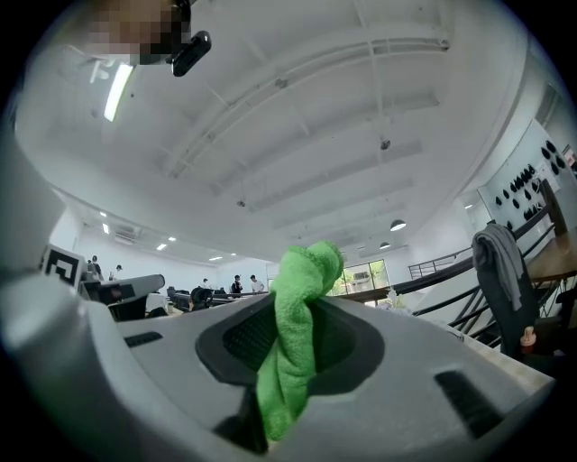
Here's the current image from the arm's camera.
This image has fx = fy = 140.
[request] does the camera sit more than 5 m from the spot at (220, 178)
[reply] No
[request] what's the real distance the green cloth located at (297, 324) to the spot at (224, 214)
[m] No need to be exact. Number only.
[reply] 4.2
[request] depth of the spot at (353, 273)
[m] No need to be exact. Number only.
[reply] 5.5
